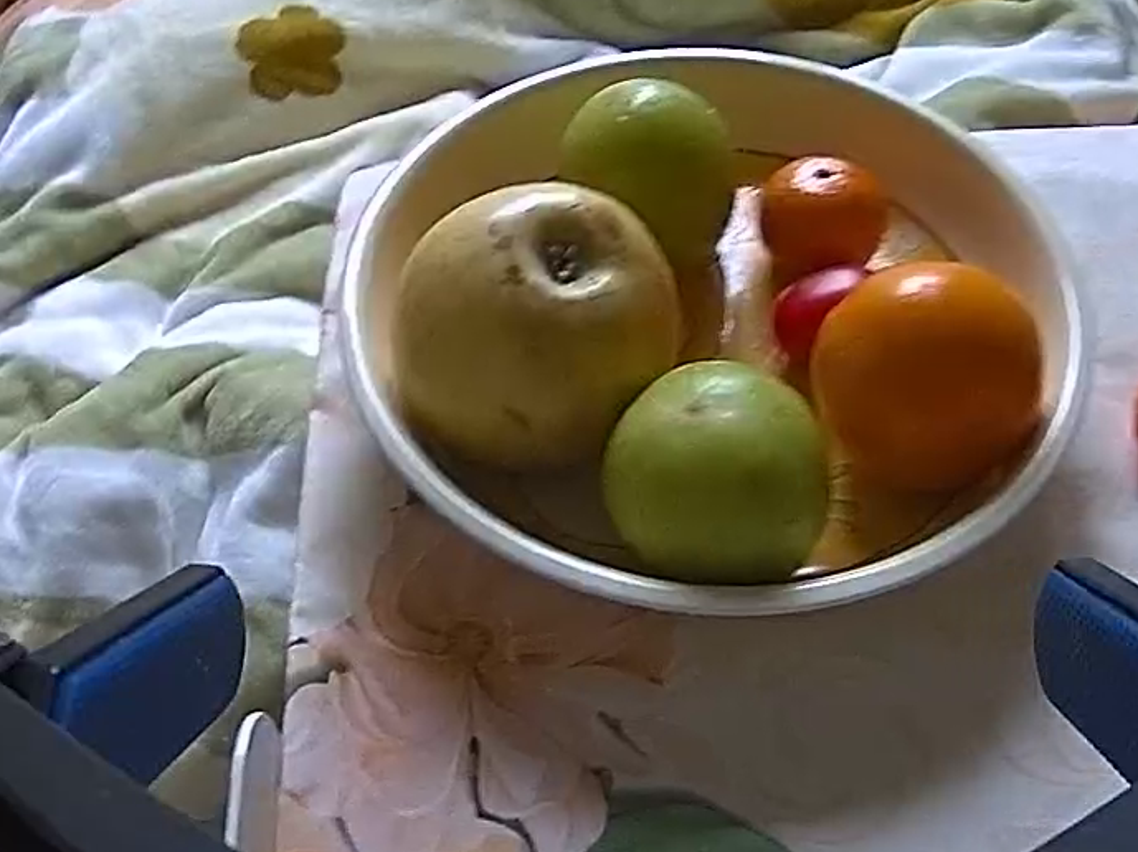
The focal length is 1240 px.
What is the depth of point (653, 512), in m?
0.26
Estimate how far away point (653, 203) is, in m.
0.33
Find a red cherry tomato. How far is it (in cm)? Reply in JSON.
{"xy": [788, 336], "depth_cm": 31.8}
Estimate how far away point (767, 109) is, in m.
0.38
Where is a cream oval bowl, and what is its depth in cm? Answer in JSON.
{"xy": [780, 104], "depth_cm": 38.0}
